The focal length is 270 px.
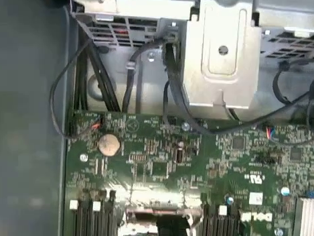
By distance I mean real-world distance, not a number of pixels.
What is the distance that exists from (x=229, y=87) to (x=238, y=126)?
0.282 ft

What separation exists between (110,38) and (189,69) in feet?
0.31

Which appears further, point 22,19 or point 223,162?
point 223,162

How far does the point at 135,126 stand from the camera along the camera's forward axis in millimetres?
251

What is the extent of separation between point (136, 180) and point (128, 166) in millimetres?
16

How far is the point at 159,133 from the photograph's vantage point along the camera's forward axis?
25.3 cm

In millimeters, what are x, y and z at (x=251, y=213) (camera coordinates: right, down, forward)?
(94, 94, 258)

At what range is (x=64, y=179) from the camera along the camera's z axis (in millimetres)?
251

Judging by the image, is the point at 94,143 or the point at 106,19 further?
the point at 94,143

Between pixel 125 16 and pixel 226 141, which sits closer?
pixel 125 16

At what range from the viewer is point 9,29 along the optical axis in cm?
14.2

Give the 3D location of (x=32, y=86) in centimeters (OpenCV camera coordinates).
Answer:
(-8.2, -2.1, 17.3)

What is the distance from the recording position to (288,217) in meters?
0.26

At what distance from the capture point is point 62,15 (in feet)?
0.73

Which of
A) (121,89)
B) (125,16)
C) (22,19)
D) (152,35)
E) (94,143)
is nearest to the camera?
(22,19)

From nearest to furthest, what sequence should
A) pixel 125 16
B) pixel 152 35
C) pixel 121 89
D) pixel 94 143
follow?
1. pixel 125 16
2. pixel 152 35
3. pixel 94 143
4. pixel 121 89

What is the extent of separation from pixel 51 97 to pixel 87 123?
2.00 inches

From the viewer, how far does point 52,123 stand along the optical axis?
0.710 ft

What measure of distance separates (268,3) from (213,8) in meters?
0.04

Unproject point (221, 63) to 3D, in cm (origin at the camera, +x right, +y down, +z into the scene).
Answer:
(4.2, -3.5, 17.0)

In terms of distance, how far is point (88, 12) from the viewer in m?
0.17

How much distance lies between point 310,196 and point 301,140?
5.5cm

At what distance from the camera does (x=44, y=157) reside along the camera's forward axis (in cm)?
20.3
